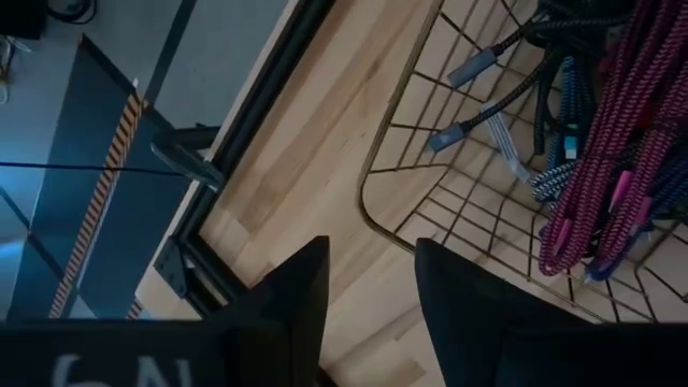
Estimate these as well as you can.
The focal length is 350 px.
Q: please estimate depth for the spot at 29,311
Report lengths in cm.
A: 254.4 cm
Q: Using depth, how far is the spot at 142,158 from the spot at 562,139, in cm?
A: 186.0 cm
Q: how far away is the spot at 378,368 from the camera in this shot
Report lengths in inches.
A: 14.4 in
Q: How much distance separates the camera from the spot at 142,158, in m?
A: 1.694 m
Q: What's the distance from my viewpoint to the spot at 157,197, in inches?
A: 66.9 in
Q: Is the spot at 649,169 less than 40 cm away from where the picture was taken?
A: yep
